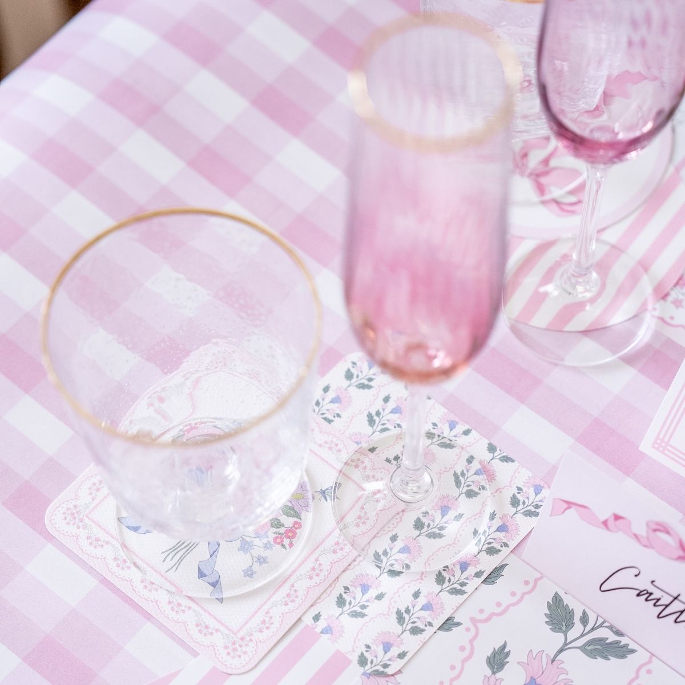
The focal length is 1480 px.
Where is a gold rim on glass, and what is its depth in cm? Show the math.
Position in the image: (145, 217)
Edge pixels: (40, 346), (319, 301)
Size in pixels = √((319 − 40)² + (346 − 301)²) = 283 px
Physical size ≈ 9.0 cm
Distance from the camera = focal length × physical size / size in pixels = 1480 × 9.0 / 283 = 47.1 cm
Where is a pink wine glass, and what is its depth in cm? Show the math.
Position in the image: (424, 269)
Edge pixels: (403, 569), (440, 14)
Size in pixels = √((440 − 403)² + (569 − 14)²) = 556 px
Physical size ≈ 17.2 cm
Distance from the camera = focal length × physical size / size in pixels = 1480 × 17.2 / 556 = 45.8 cm
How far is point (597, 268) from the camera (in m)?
0.637
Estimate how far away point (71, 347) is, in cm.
50.5
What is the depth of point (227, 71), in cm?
69.6
